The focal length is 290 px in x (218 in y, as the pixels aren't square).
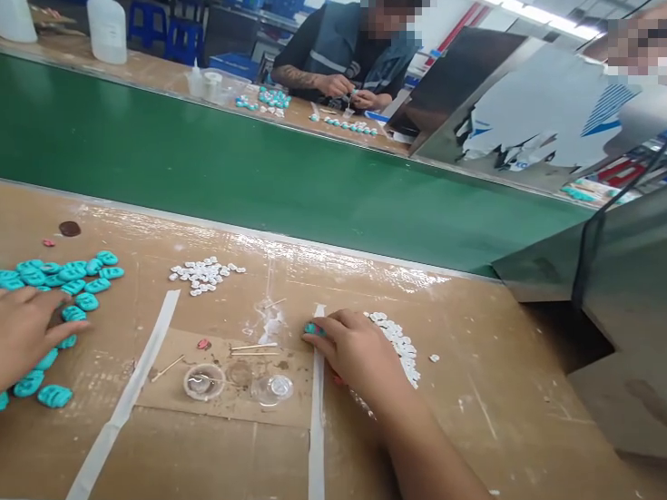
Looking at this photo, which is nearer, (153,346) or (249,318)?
(153,346)

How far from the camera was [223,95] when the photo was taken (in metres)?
0.745

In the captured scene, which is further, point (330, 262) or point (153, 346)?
point (330, 262)

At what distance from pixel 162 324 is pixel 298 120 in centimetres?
90.3

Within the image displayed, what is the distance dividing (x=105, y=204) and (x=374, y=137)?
0.959 metres

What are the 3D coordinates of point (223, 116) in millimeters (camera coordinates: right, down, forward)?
(-311, -513, 777)

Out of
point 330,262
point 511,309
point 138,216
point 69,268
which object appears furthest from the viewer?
point 511,309

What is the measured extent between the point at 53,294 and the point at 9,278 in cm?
6.9

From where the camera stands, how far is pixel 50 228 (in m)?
0.278

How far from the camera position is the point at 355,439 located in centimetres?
30.8

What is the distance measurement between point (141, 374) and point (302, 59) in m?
1.303

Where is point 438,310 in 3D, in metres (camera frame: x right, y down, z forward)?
(0.154, 0.128, 0.517)

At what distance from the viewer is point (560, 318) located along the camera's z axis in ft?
2.181

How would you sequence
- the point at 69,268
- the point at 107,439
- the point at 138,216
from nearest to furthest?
the point at 107,439 < the point at 69,268 < the point at 138,216

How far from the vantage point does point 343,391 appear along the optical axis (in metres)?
0.336

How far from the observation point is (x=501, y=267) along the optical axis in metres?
0.693

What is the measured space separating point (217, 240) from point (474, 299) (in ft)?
1.514

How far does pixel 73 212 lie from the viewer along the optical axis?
1.004ft

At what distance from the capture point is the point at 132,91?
709 mm

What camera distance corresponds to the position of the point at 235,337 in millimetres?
314

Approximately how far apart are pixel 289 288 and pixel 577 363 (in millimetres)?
496

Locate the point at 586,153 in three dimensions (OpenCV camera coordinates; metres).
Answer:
(0.750, -0.400, 1.161)

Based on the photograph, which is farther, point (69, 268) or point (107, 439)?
point (69, 268)
